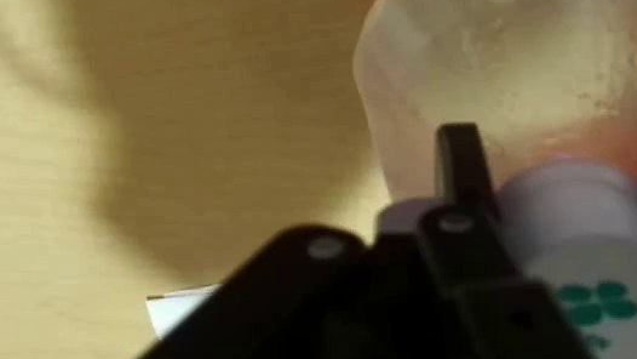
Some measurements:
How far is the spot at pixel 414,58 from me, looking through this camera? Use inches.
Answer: about 7.2 in
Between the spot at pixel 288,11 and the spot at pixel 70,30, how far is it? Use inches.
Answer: about 4.6 in
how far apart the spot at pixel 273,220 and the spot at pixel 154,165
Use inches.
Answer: about 2.8 in
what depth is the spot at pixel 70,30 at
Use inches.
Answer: about 18.7 in
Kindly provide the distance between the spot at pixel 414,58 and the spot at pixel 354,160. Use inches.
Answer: about 11.7 in
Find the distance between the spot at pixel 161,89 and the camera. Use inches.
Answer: about 18.9 in
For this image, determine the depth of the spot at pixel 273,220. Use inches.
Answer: about 19.9 in
